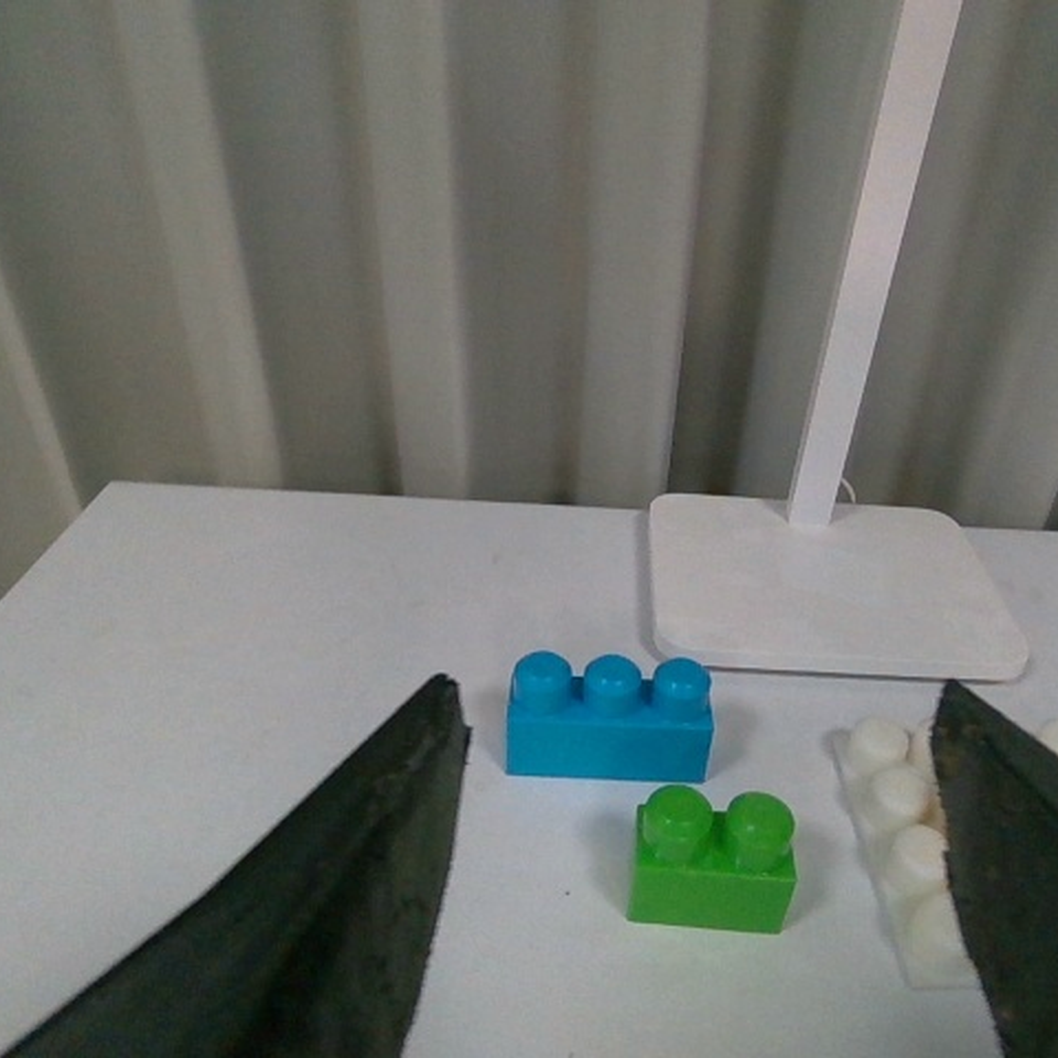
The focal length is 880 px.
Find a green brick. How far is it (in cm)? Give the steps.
Location: (710, 869)
Endpoints: (636, 851), (794, 866)
Span in pixels = sqrt((794 - 636)**2 + (866 - 851)**2) = 159 px
True span ~ 6.3 cm
Depth = focal length * true span / span in pixels = 880 * 6.3 / 159 = 34.9 cm
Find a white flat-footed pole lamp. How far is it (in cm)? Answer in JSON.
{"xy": [810, 585], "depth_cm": 55.7}
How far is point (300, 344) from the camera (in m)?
0.653
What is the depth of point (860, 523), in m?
0.623
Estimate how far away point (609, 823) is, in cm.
41.0
